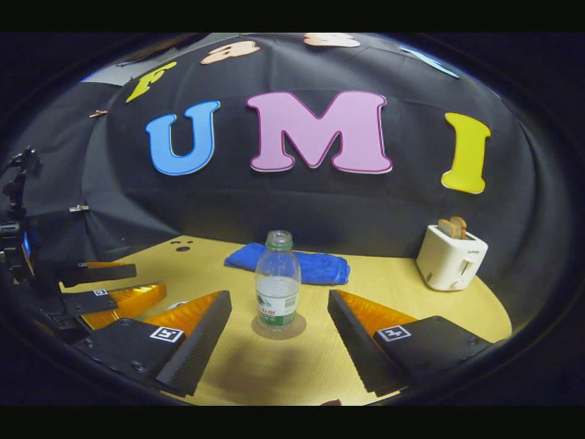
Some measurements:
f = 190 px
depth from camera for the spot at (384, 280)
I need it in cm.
41.9
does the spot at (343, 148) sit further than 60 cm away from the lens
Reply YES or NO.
NO.
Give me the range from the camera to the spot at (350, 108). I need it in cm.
38.1
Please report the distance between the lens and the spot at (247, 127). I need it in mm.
462
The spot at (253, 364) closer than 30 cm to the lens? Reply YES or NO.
YES.
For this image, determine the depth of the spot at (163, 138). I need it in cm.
49.5
